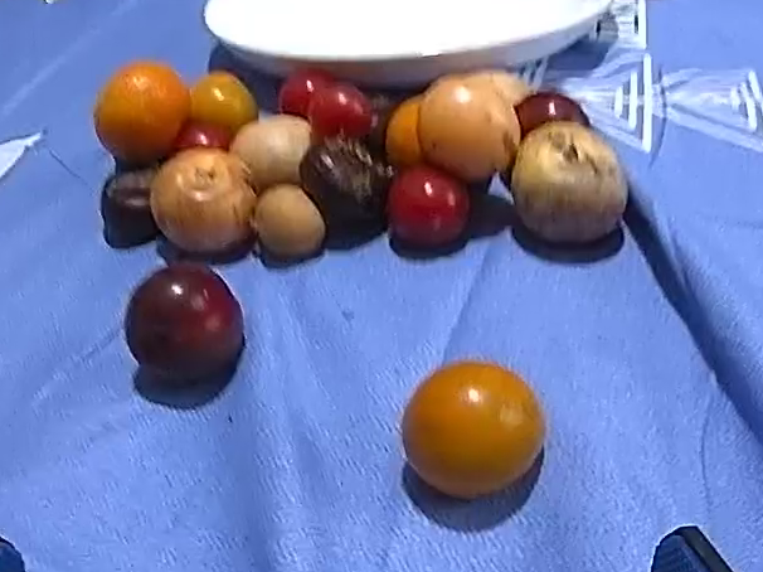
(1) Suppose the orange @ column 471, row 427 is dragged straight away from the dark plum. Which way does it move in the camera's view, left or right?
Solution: Right.
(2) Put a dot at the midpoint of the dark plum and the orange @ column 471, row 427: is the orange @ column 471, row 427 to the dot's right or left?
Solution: Right.
